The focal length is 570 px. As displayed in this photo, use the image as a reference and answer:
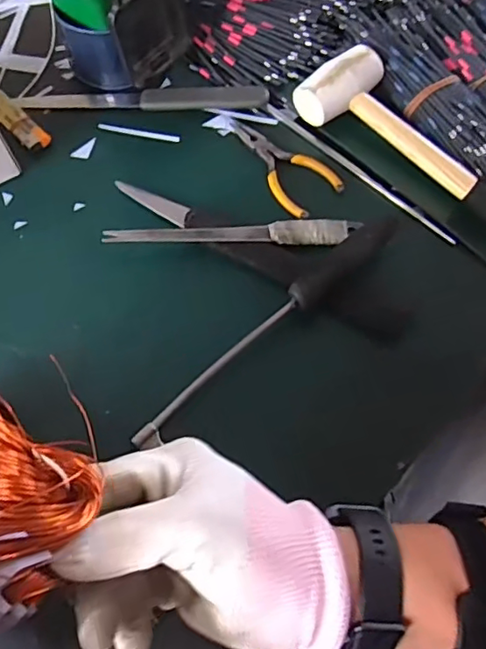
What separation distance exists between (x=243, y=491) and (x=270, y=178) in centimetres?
29.6

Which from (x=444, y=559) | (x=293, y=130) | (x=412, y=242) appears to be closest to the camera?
(x=444, y=559)

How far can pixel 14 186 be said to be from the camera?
0.499 metres

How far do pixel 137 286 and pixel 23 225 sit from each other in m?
0.122

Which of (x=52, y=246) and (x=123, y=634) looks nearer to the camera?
(x=123, y=634)

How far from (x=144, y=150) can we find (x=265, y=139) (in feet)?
0.375

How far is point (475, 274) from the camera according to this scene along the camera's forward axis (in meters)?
0.463

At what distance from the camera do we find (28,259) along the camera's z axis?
1.533ft

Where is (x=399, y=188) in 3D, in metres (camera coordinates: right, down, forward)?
(0.136, -0.120, 0.486)

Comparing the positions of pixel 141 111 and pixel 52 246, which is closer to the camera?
pixel 52 246

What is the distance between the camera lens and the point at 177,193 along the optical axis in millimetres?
503

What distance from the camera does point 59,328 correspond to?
44.2 centimetres

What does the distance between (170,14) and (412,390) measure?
39.4 centimetres

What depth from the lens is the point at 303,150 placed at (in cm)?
50.4

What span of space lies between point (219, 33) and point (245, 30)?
0.027 meters

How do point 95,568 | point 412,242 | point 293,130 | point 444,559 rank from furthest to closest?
point 293,130
point 412,242
point 444,559
point 95,568

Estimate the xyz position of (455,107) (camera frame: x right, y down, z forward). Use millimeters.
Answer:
(188, -193, 484)

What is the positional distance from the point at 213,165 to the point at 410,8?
26.2cm

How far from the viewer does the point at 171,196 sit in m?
0.502

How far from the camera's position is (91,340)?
0.439 m

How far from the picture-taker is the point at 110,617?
0.267 meters

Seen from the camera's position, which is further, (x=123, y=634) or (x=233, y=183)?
(x=233, y=183)

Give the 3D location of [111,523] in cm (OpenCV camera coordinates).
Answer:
(-5.8, 8.5, 26.5)
